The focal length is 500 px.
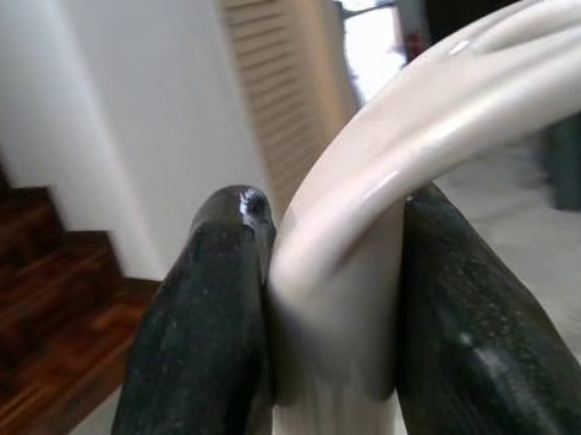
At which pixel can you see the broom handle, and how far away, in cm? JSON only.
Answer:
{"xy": [361, 292], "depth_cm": 6.3}

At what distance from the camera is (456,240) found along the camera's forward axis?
0.218 ft

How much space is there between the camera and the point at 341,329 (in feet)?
0.214

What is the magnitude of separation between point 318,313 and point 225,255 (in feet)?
0.046

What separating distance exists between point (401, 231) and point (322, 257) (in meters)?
0.012

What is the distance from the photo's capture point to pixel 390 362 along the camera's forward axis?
0.072 m

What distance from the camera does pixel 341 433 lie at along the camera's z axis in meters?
0.078

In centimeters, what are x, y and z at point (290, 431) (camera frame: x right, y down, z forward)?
(0.0, 3.5, 8.0)

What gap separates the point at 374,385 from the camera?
73mm

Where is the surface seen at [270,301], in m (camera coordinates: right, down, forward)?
(-0.003, 0.011, 0.066)

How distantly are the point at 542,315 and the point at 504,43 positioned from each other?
36 mm

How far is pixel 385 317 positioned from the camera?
67mm

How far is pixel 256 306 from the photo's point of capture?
0.061 meters

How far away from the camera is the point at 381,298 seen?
65 millimetres
